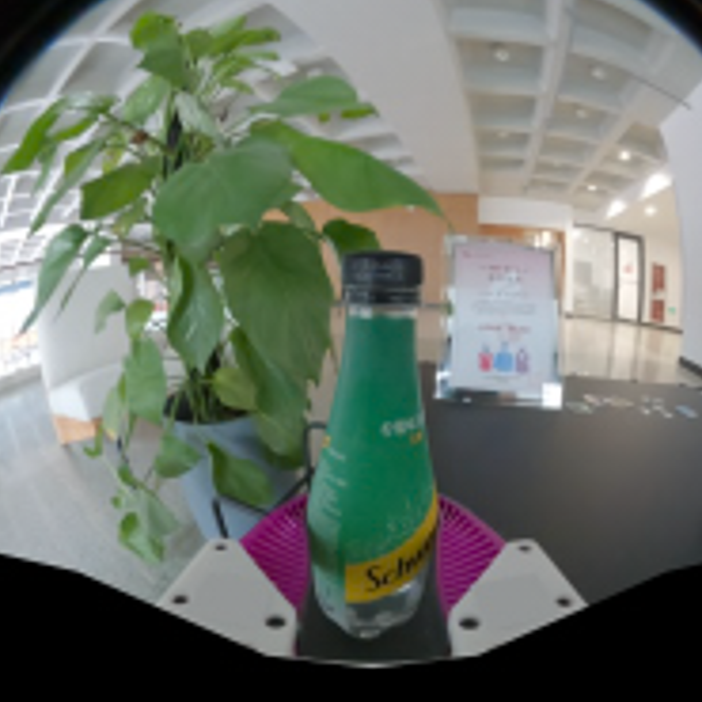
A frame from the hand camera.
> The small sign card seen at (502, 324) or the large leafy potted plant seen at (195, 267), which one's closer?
It looks like the large leafy potted plant is nearer.
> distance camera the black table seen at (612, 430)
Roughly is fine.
Its depth is about 42 centimetres.
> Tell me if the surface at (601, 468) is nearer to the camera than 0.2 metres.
No.
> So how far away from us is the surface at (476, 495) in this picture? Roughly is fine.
Approximately 31 centimetres.
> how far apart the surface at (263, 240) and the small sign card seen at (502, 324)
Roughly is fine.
45 centimetres
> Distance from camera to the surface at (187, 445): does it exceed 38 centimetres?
Yes.
